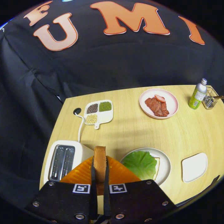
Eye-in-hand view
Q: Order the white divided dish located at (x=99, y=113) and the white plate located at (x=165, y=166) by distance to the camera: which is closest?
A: The white plate.
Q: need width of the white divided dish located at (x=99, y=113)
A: About 159 mm, judging by the image.
